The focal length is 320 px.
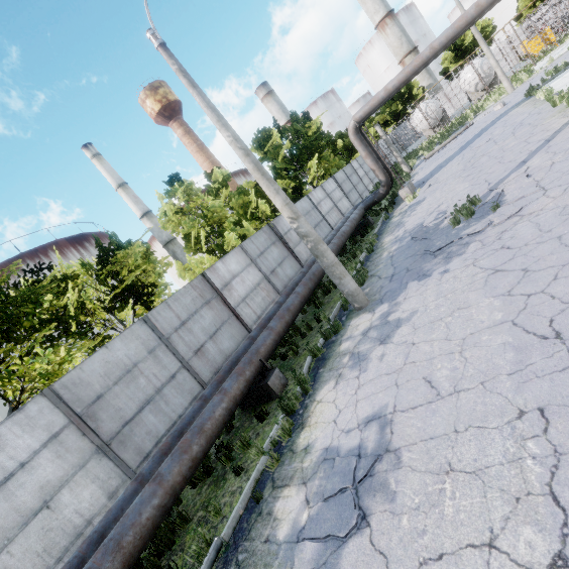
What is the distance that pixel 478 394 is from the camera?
4148 mm

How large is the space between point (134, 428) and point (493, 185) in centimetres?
1259

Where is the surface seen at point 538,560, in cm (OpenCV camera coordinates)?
(199, 216, 253)

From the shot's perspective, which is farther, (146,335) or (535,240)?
(146,335)

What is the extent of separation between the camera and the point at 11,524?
6.22 m

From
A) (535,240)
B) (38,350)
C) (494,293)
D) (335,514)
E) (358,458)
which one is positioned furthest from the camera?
(38,350)

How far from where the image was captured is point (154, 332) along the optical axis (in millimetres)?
9645

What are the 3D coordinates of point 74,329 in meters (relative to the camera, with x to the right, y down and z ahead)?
(-6.82, 1.45, 10.61)

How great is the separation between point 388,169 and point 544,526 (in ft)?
60.9

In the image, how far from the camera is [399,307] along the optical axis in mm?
7711

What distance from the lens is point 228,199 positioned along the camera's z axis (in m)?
27.0

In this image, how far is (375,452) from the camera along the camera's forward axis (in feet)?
14.9

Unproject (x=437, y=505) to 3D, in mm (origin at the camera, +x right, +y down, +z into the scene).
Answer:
(1600, 2313, 3383)

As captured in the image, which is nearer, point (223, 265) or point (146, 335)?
point (146, 335)

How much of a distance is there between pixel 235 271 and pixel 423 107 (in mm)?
36435

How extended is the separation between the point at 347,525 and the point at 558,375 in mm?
2994

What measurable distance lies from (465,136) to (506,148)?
11.3m

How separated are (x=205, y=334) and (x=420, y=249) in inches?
294

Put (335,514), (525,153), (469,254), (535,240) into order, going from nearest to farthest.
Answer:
(335,514), (535,240), (469,254), (525,153)

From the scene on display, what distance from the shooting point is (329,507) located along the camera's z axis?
14.0 feet

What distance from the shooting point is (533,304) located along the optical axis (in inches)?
189

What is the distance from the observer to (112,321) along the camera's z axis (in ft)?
49.9

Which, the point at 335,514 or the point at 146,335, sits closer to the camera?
the point at 335,514
